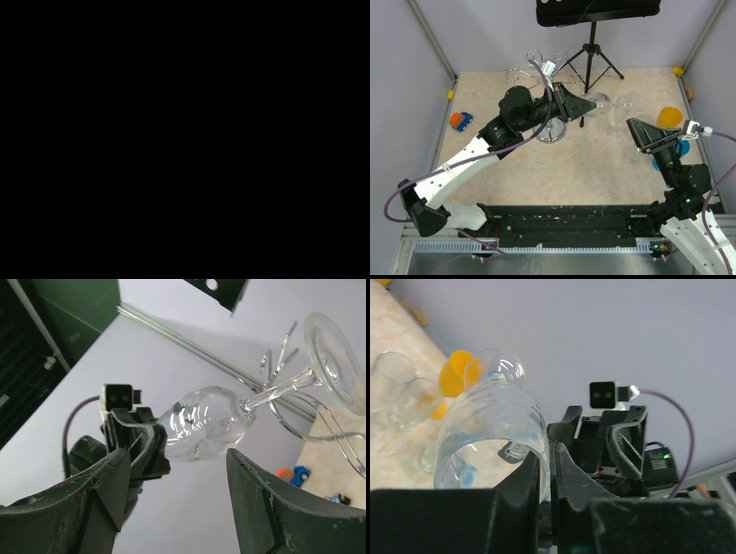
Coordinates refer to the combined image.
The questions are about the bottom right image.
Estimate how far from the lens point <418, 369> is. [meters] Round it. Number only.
0.63

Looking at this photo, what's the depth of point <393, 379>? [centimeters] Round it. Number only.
36

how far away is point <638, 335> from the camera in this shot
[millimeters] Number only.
611

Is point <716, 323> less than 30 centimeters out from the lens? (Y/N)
N

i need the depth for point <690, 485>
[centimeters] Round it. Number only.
73

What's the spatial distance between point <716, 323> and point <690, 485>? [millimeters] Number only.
455

